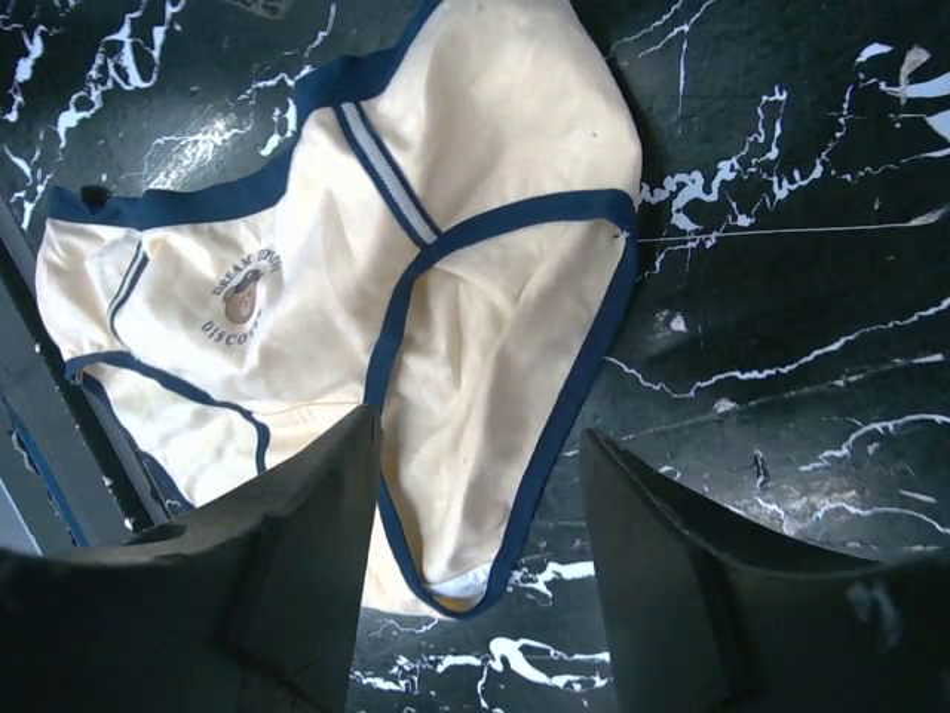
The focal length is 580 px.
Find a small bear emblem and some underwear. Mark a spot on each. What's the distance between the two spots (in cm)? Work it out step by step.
Small bear emblem: pixel (239, 297), depth ≈ 21.2 cm
Underwear: pixel (426, 263), depth ≈ 18.2 cm
Gap in the image plane ≈ 7.2 cm
Depth gap = 21.2 − 18.2 = 3.0 cm
Distance = √(gap in the image plane² + depth gap²) = √(7.2² + 3.0²) = 7.8 cm
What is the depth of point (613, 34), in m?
0.15
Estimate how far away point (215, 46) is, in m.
0.21
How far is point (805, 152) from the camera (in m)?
0.14
